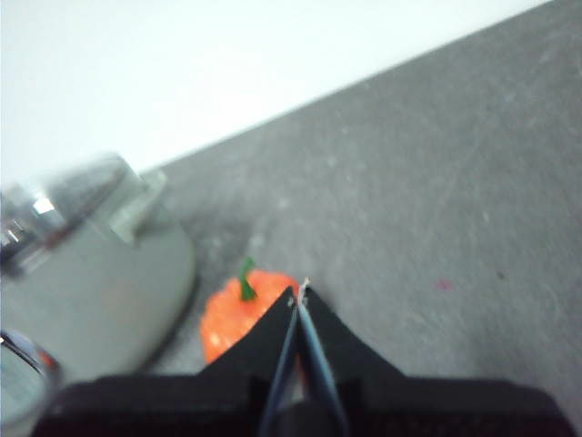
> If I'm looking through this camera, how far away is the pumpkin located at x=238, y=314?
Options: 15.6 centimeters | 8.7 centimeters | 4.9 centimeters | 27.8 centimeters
27.8 centimeters
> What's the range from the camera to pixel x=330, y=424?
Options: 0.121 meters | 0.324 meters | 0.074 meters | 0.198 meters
0.074 meters
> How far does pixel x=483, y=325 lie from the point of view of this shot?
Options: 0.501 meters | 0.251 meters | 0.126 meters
0.251 meters
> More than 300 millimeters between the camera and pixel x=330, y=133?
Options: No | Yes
Yes
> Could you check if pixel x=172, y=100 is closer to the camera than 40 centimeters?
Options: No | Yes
No
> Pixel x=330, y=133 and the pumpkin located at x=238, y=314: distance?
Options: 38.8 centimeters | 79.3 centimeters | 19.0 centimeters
38.8 centimeters
